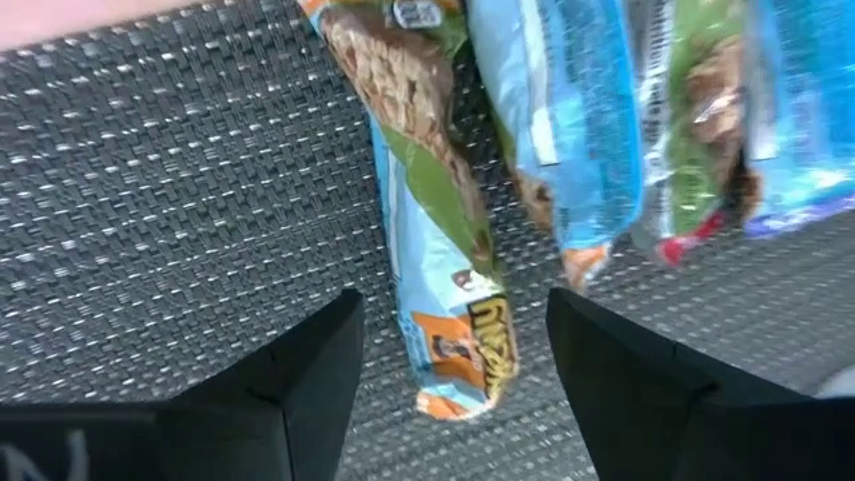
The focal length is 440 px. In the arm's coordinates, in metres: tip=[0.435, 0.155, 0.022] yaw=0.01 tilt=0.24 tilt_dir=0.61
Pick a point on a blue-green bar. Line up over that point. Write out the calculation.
Blue-green bar: at (434, 241)
Going straight down, the gripper lands at: (463, 307)
Offset right in the picture ≈ -0.009 m
Offset up in the picture ≈ 0.018 m
Picture right, in the arm's axes = (cos(yaw), sin(yaw)) = (cos(0.01), sin(0.01)) = (1.000, 0.010)
Picture up, in the arm's axes = (-sin(yaw), cos(yaw)) = (-0.010, 1.000)
Move = offset right × picture right + offset up × picture up = -0.009 × (1.000, 0.010) + 0.018 × (-0.010, 1.000) = (-0.009, 0.018) m
Target = tip + move = (0.435, 0.155) + (-0.009, 0.018) = (0.426, 0.173) m
Distance to move = √((-0.009)² + 0.018²) = 0.02012 m
Lined up before the move (within 0.02 m)? 0.02012 ≥ 0.02, so no
